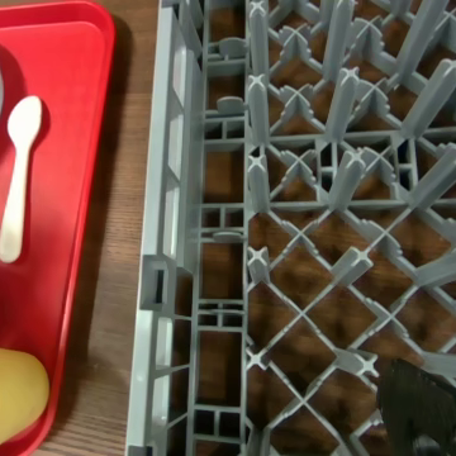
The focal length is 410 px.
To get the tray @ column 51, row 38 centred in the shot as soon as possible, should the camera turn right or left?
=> Left
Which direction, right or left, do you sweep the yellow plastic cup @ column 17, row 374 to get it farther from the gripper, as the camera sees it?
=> Left
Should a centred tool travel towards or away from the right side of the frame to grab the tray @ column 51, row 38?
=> Away from
